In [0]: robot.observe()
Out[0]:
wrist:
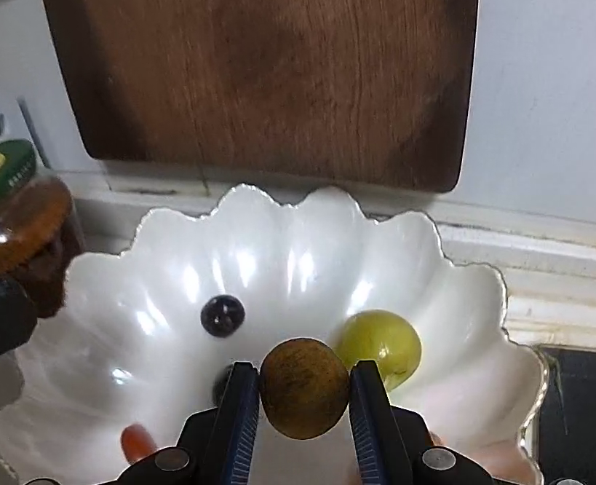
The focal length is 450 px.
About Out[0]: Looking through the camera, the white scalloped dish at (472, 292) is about 23.9 cm away.
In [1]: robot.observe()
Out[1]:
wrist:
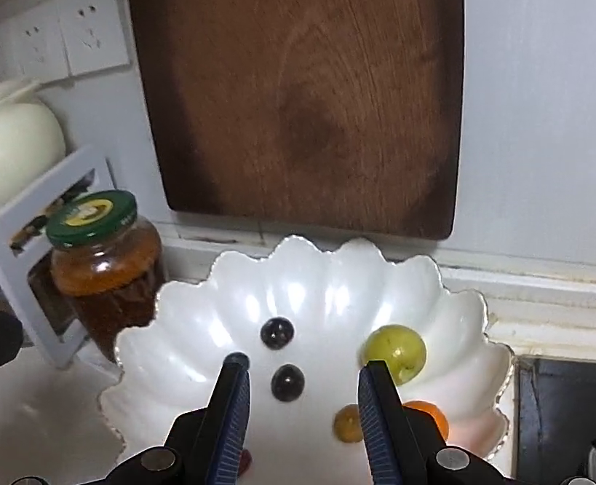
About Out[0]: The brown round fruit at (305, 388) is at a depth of 11.2 cm.
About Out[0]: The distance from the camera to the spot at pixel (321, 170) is 26.4 cm.
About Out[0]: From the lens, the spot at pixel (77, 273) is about 26.4 cm away.
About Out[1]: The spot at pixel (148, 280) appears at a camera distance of 35.6 cm.
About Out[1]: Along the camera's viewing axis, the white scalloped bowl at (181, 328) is 36.7 cm out.
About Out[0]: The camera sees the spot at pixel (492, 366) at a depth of 21.4 cm.
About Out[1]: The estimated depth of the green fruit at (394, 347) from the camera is 31.6 cm.
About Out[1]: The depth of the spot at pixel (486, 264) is 38.4 cm.
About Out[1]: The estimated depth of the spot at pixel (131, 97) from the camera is 41.1 cm.
